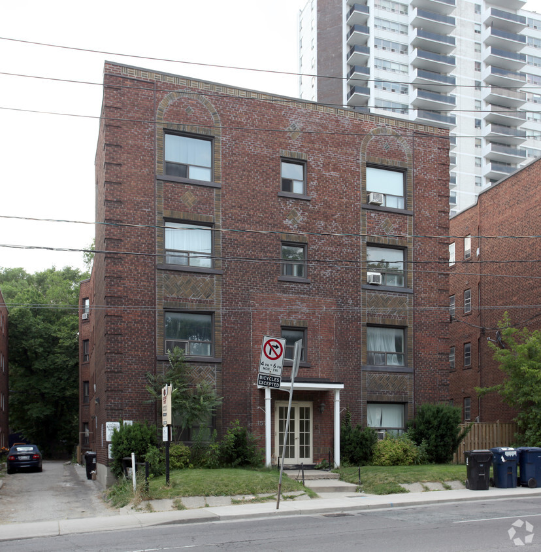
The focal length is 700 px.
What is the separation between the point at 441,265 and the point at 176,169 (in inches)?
441

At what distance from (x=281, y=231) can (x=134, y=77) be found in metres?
7.44

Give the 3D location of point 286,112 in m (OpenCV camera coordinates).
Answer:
(0.60, -6.18, 26.59)

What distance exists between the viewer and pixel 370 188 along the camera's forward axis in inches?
1091

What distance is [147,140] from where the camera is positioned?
24359 mm

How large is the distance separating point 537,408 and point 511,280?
8.04 metres

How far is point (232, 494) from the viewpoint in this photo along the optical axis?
58.1 feet

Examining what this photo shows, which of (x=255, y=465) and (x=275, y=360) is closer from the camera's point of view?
(x=275, y=360)

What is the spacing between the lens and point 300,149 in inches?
1048

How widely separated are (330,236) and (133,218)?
735 cm

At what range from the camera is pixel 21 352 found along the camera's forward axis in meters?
56.5

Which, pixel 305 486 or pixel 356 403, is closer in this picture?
pixel 305 486

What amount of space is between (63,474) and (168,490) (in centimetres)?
1799

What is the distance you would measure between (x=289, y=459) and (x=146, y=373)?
5854 mm

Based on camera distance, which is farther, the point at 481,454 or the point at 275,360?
the point at 481,454

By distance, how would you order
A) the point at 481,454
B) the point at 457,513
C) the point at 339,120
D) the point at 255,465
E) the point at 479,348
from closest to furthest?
the point at 457,513, the point at 481,454, the point at 255,465, the point at 339,120, the point at 479,348

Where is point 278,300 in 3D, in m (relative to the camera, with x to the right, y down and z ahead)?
(0.29, 0.88, 25.31)

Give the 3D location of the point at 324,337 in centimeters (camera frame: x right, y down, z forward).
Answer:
(197, 223, 2569)

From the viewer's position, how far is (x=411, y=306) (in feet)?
89.9

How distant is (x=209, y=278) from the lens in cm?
2455

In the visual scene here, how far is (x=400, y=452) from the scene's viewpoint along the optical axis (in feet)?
79.4

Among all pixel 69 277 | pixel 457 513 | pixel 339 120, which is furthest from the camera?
pixel 69 277

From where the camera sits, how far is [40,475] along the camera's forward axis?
32.8 metres
